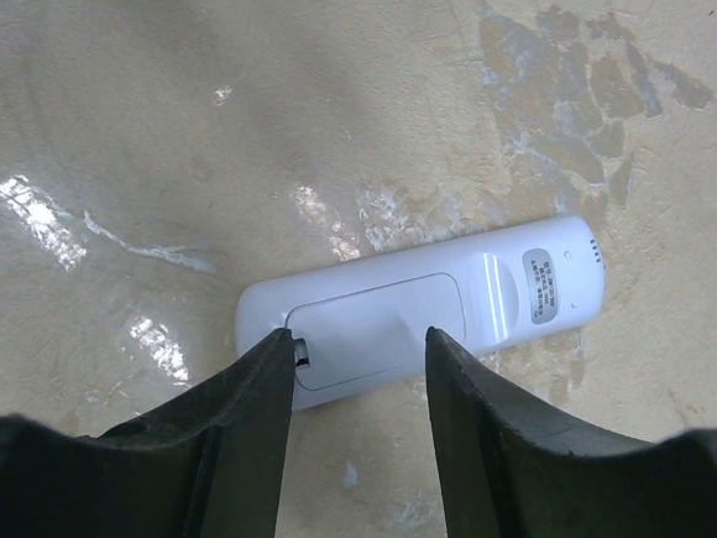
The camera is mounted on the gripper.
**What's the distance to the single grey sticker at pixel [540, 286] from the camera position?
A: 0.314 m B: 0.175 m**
B

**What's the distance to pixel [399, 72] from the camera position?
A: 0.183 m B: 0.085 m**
A

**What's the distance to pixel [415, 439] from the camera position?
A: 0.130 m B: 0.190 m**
B

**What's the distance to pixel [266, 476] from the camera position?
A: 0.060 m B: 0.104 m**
B

